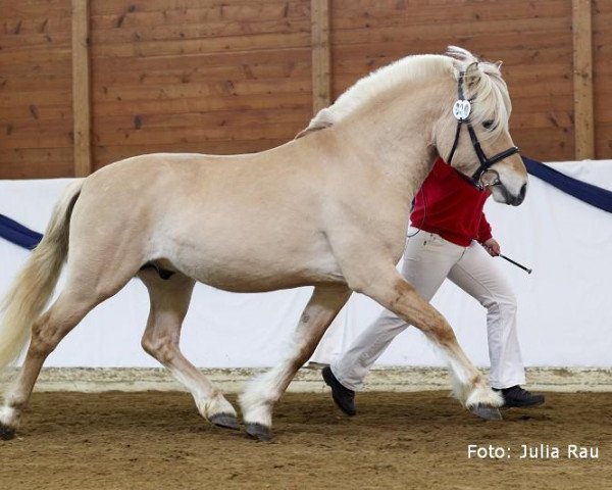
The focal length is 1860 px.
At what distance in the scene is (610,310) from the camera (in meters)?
11.2

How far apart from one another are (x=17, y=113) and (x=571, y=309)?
238 inches

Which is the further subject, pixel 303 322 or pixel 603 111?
pixel 603 111

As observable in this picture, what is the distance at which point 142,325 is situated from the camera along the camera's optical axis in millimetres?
12367

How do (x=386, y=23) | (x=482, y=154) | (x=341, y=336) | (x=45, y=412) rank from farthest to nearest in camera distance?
(x=386, y=23) → (x=341, y=336) → (x=45, y=412) → (x=482, y=154)

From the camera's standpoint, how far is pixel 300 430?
8641mm

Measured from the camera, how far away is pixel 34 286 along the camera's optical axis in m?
8.87

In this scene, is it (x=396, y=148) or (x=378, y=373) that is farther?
(x=378, y=373)

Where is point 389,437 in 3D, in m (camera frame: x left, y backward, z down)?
(-0.36, -8.15, 0.84)

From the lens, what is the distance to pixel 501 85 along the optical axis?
8055 millimetres

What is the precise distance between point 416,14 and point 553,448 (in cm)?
727

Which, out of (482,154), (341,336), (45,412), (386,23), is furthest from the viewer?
(386,23)

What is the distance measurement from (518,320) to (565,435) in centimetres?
349

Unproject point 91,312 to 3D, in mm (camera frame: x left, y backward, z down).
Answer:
(1433, -12430, 453)

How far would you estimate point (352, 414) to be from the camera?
31.3ft

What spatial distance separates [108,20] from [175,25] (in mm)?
600

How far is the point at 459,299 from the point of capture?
11633 mm

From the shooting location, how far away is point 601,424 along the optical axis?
340 inches

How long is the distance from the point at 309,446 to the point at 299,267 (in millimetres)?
782

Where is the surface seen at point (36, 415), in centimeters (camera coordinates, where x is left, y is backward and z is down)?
(142, -983, 90)

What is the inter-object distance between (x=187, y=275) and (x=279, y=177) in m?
0.68

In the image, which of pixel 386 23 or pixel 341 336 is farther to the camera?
pixel 386 23

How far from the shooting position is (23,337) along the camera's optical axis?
28.9 ft
